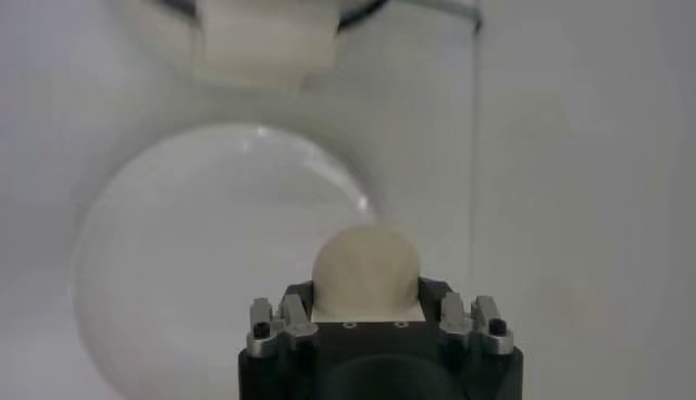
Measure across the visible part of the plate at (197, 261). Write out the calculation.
Physical size ≈ 30.6 cm
Edge pixels: (107, 379), (291, 133)
Size in pixels = √((291 - 107)² + (379 - 133)²) = 307 px
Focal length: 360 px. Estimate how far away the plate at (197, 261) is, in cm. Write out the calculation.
Distance = focal length × physical size / size in pixels = 360 × 30.6 / 307 = 35.9 cm
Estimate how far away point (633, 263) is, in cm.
65.4
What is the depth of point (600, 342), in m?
0.620
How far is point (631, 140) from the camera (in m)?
0.656
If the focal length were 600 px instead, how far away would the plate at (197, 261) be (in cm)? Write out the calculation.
Distance = focal length × physical size / size in pixels = 600 × 30.6 / 307 = 59.8 cm
